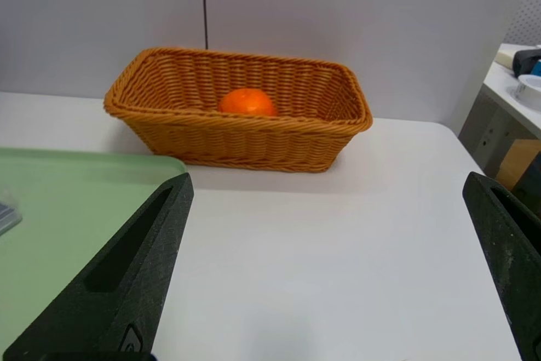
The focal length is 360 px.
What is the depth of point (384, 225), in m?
0.399
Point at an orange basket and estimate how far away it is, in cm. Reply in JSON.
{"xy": [168, 91], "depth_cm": 51.2}
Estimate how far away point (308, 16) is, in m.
0.488
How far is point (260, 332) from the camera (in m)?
0.288
